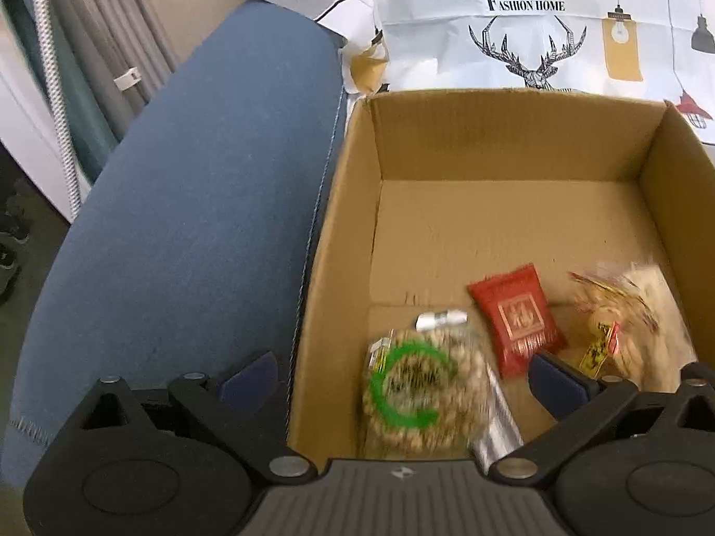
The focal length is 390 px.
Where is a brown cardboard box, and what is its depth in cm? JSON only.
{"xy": [505, 137], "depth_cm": 32.0}
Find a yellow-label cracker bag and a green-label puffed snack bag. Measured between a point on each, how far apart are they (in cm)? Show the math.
Yellow-label cracker bag: pixel (620, 324), depth ~ 22.7 cm
Green-label puffed snack bag: pixel (417, 394), depth ~ 22.6 cm
Difference across the image ~ 14.1 cm
Depth difference = 22.7 - 22.6 = 0.1 cm
Total distance = sqrt(difference across the image**2 + depth difference**2) = sqrt(14.1**2 + 0.1**2) = 14.1 cm
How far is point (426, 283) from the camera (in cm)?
30.9
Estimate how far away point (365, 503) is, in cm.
5.0
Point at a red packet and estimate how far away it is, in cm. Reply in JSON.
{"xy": [515, 319], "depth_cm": 27.1}
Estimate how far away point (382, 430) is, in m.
0.22
